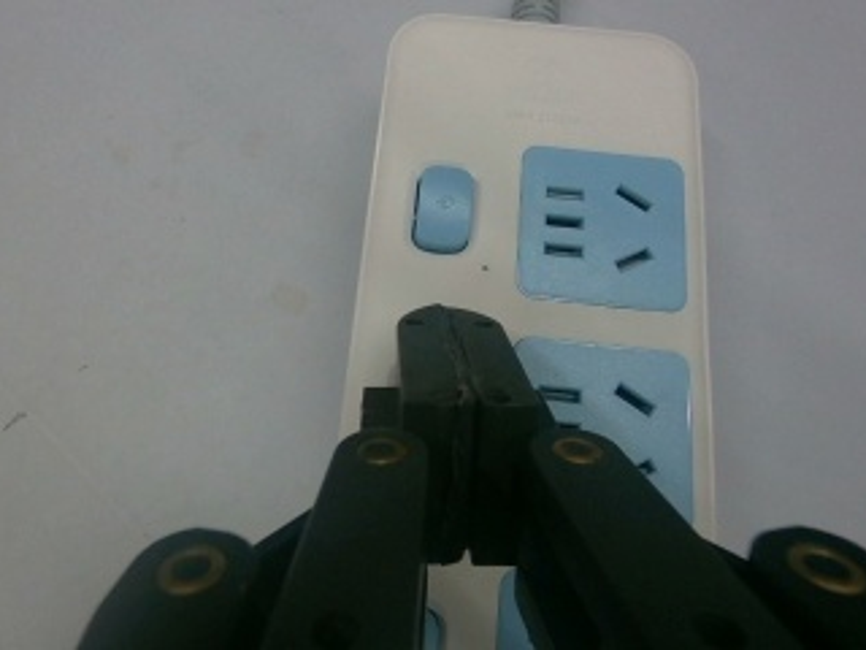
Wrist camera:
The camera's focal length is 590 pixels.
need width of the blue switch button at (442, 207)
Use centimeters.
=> 1.2 cm
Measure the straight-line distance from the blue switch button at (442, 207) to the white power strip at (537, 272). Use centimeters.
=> 2.3 cm
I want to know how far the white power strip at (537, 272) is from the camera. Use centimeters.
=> 11.8 cm
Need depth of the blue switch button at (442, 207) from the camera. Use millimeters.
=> 120 mm
